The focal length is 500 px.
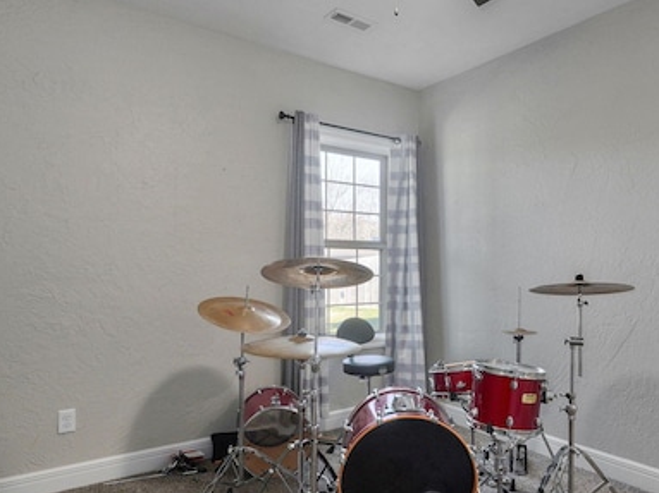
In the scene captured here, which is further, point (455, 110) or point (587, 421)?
point (455, 110)

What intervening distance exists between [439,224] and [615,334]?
1567 mm

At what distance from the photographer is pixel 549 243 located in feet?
9.66

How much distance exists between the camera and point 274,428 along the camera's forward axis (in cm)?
255

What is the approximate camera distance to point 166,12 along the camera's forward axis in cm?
303

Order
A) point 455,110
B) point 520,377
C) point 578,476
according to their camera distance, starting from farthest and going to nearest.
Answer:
point 455,110
point 578,476
point 520,377

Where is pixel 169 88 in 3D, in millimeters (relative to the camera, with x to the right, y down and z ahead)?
(-896, -903, 3060)

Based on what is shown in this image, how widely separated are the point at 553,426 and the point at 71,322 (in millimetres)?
2777

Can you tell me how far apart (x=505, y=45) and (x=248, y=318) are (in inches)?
93.6

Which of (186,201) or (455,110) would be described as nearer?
(186,201)

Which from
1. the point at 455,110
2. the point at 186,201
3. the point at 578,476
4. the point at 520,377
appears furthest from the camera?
the point at 455,110

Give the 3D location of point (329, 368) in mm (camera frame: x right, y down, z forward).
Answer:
(15, 860, 3485)

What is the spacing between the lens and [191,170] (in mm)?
3099

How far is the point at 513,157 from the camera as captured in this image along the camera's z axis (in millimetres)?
3204

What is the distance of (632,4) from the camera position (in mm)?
2557

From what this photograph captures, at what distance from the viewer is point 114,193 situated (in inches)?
114

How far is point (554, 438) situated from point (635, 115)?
1.92 metres

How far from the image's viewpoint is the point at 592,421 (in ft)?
8.62

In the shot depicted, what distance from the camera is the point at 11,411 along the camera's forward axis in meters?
2.60

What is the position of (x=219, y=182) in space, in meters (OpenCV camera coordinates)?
(-0.65, -0.38, 3.18)

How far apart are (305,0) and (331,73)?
84cm

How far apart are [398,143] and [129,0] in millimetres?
1899
